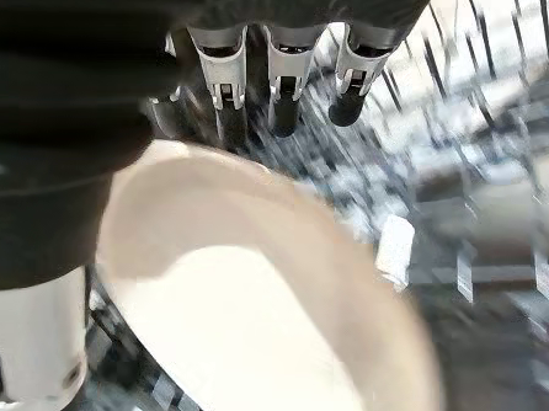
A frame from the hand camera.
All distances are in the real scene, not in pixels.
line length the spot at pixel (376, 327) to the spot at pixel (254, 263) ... 2.8 inches.
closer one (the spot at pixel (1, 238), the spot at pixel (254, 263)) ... The spot at pixel (1, 238).
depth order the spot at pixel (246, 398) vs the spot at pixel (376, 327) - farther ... The spot at pixel (246, 398).
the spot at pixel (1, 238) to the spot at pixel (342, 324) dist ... 6.7 inches.
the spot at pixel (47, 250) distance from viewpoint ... 3.1 inches.
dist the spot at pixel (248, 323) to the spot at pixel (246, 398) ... 2.3 inches.
